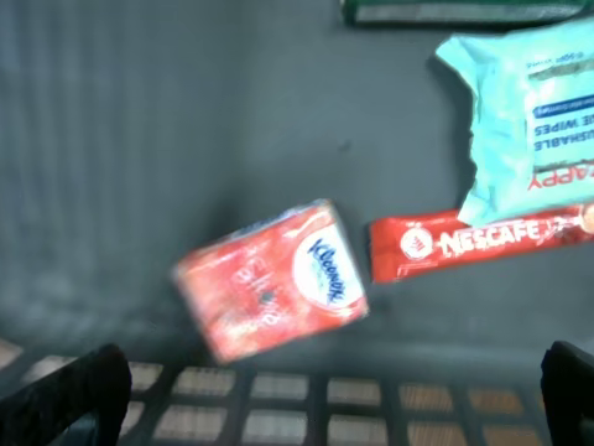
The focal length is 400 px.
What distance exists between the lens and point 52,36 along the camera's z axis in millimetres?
179

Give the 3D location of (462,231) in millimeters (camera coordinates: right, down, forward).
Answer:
(77, 4, 181)

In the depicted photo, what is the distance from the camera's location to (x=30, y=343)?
212 millimetres

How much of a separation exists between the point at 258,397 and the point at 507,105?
16.8 centimetres

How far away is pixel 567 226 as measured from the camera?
173mm

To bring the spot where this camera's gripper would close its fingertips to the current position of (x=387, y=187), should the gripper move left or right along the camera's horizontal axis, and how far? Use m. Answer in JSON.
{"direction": "right", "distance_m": 0.034}

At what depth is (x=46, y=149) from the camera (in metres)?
0.19

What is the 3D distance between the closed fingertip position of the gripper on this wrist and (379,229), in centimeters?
10.2

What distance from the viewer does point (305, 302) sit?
0.18m

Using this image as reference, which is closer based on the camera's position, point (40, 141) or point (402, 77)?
point (402, 77)

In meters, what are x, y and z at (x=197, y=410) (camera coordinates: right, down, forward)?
(-0.044, 0.083, 0.183)

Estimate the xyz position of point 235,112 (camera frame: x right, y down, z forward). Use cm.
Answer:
(-2.7, -4.9, 18.3)

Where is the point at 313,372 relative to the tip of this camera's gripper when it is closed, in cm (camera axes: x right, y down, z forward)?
(0.0, 4.3, 11.2)

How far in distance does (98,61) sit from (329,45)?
0.10 meters

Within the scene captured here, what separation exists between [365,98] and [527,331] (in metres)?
0.15

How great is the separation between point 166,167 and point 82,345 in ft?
0.33

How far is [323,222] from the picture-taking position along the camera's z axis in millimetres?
171

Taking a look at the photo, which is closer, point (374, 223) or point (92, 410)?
point (92, 410)

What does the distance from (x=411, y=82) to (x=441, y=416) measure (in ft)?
0.51

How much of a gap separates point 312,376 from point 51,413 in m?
0.15

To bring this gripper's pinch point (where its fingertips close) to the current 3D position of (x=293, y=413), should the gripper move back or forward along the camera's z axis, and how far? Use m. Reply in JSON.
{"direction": "forward", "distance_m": 0.089}

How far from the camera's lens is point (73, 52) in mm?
180

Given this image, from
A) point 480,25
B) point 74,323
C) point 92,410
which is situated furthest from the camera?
point 74,323

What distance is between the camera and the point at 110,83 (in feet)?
0.60

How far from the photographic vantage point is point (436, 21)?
0.16 metres

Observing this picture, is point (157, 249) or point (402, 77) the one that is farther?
point (157, 249)

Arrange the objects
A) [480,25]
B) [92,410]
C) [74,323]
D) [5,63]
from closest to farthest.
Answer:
[92,410], [480,25], [5,63], [74,323]
